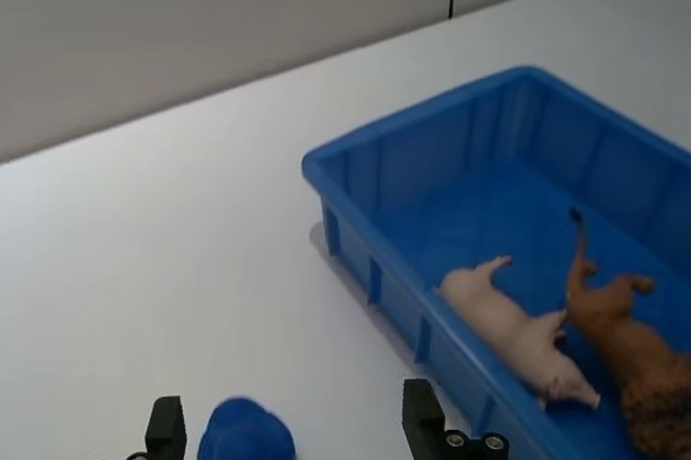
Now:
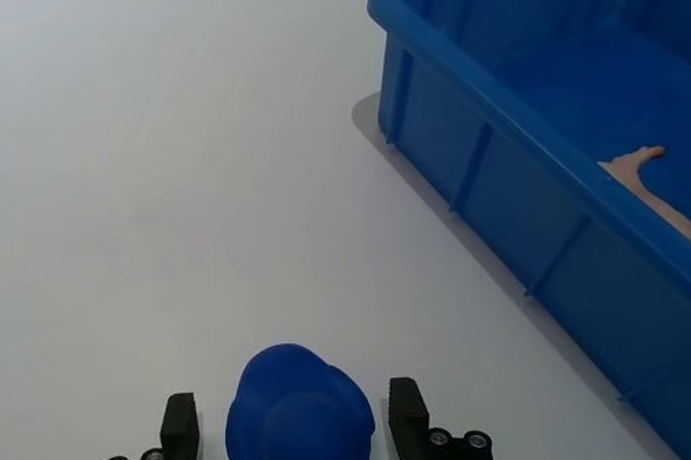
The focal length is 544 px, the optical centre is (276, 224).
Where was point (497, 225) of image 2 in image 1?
[394, 315]
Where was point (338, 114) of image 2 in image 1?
[299, 234]
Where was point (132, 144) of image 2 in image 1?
[153, 259]
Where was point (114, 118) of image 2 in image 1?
[142, 240]
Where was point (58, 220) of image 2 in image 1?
[100, 313]
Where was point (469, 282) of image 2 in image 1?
[378, 355]
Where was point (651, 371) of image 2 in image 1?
[478, 413]
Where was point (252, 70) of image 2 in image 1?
[241, 203]
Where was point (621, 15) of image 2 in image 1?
[514, 154]
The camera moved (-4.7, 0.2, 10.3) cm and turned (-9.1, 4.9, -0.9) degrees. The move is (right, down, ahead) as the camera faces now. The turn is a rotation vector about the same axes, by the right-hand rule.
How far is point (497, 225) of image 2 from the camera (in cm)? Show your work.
Match in image 1: (394, 315)
Lens distortion: small
Without the rotation = (394, 315) rotated by (9.1, -4.9, 0.9) degrees = (344, 228)
Parallax in x = 344 − 497 = -153 px
Pixels from centre = 344 − 276 = 68 px
Depth = (focal length × move right − pixels from centre × move ahead) / parallax = (544 × (-4.7) − 68 × 10.3) / (-153) = (-2556.8 − 700.4) / (-153) = -3257.2 / (-153) = 21.3 cm
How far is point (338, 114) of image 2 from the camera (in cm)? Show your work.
Match in image 1: (299, 234)
Lens distortion: small
Without the rotation = (299, 234) rotated by (9.1, -4.9, 0.9) degrees = (253, 147)
Parallax in x = 253 − 338 = -85 px
Pixels from centre = 253 − 276 = -23 px
Depth = (focal length × move right − pixels from centre × move ahead) / parallax = (544 × (-4.7) − (-23) × 10.3) / (-85) = (-2556.8 − (-236.9)) / (-85) = -2319.9 / (-85) = 27.3 cm
